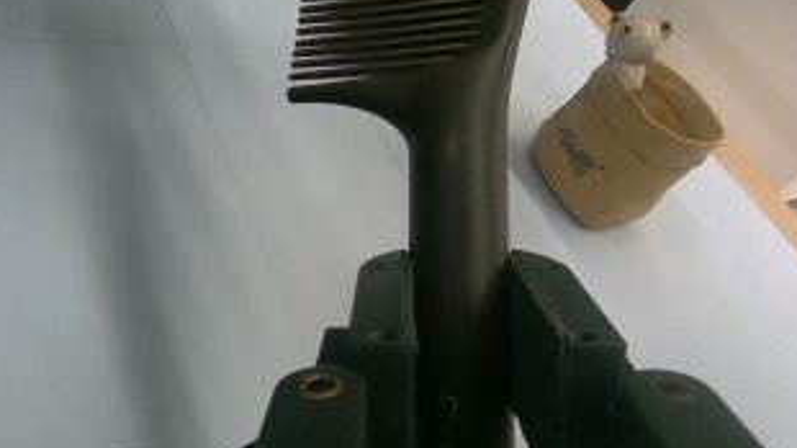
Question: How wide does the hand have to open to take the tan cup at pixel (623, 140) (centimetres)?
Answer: Around 9.9 centimetres across.

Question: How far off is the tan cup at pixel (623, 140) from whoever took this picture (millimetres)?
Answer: Looks like 296 millimetres.

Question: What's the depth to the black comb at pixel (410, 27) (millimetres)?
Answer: 98 millimetres.

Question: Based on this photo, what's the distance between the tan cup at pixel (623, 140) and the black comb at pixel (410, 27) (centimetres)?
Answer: approx 23.0 centimetres

